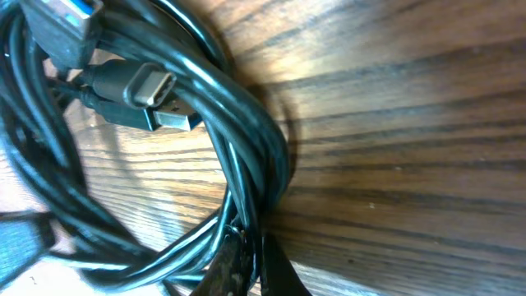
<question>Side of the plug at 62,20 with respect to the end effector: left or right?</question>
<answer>left</answer>
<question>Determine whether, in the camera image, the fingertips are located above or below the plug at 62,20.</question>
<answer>below</answer>
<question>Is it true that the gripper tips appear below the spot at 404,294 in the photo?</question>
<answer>no</answer>
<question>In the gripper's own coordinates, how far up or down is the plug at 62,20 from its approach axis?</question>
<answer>7.3 cm up</answer>
